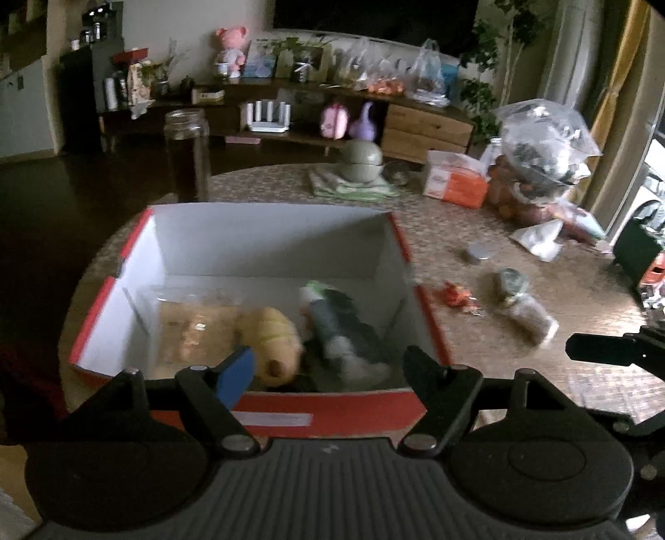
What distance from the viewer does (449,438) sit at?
60 mm

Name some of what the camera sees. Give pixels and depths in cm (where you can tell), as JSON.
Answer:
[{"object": "bulging clear plastic bag", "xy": [545, 137]}, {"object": "tan plush toy", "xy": [272, 341], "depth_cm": 24.1}, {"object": "red box", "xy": [333, 418], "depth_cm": 21.4}, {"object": "pale green cap", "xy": [313, 287], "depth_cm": 29.3}]

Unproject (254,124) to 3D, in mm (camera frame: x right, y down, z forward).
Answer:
(-467, -944, 1730)

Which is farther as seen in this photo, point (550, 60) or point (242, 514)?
point (550, 60)

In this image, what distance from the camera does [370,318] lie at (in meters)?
0.359

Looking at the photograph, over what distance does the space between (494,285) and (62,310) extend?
1.386 meters

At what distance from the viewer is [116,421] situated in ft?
0.185

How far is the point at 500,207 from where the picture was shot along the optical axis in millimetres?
610

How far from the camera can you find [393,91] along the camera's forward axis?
1550mm

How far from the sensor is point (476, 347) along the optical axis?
349 millimetres

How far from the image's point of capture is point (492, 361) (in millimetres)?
334

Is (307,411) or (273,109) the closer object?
(307,411)

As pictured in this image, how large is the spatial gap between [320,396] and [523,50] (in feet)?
6.847

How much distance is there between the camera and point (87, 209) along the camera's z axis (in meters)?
1.331

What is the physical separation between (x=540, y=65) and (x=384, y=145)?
117.5cm

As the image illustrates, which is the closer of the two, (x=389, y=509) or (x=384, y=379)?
(x=389, y=509)

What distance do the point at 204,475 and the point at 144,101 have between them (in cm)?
234.6

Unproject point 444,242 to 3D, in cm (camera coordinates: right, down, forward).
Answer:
(19.7, -5.9, 50.5)
